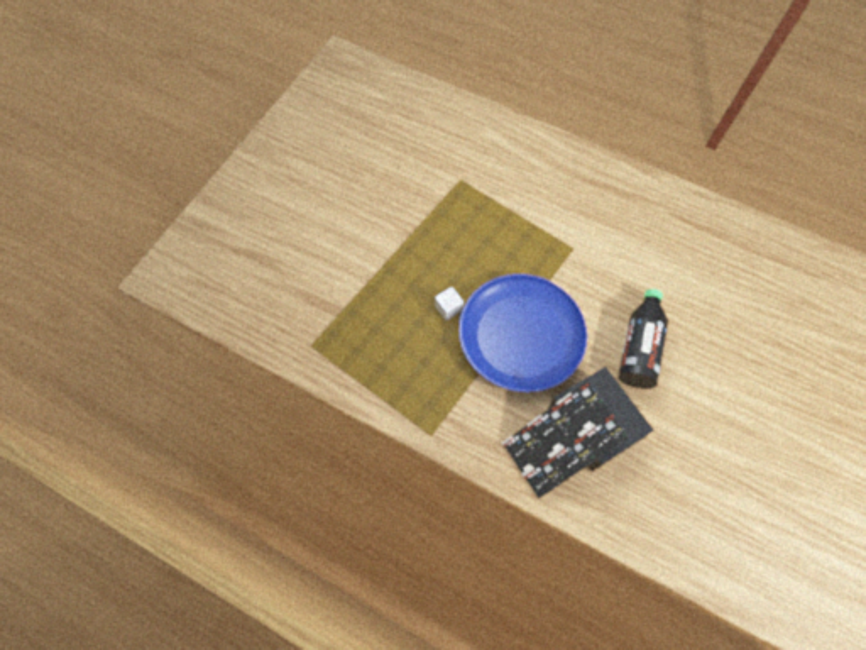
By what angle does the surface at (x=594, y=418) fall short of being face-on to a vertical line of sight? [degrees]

roughly 32 degrees

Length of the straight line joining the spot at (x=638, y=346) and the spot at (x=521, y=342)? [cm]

roughly 18.7 centimetres

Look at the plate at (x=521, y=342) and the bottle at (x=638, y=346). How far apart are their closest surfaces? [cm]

roughly 5.9 centimetres

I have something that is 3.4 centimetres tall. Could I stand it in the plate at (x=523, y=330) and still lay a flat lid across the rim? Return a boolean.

false

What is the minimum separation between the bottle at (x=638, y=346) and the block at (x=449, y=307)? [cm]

roughly 27.4 centimetres

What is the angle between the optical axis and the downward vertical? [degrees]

roughly 24 degrees

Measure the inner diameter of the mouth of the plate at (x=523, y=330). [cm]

roughly 20.7 centimetres

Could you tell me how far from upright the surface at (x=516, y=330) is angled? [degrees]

roughly 90 degrees

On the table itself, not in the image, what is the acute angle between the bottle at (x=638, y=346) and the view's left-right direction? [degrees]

roughly 72 degrees

